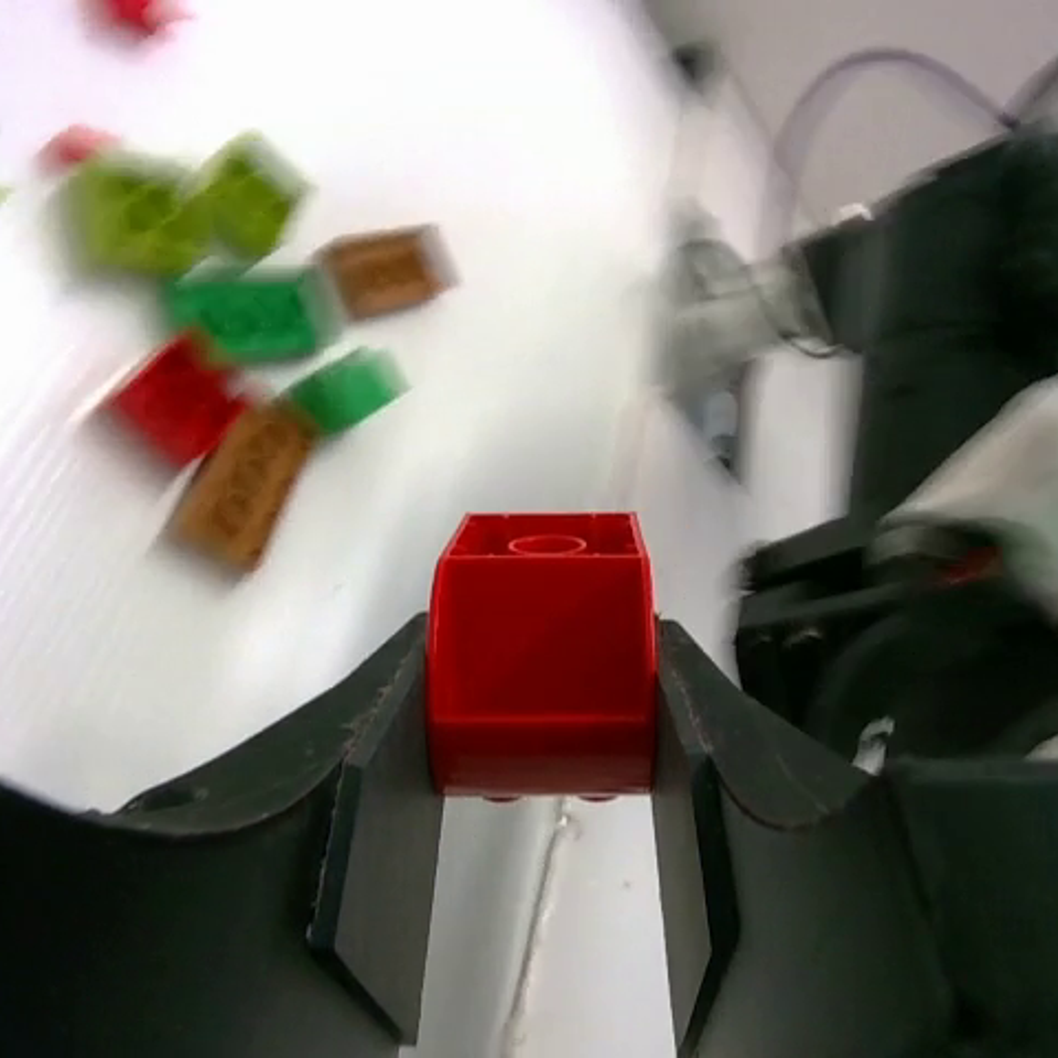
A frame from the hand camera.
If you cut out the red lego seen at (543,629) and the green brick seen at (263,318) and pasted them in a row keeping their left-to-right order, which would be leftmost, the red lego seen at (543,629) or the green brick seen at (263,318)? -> the green brick
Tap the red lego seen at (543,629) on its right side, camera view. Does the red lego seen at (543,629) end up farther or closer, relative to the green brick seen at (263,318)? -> closer
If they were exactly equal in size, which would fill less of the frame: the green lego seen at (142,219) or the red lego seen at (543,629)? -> the green lego
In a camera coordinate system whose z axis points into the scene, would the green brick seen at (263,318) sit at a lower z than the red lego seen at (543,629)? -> no
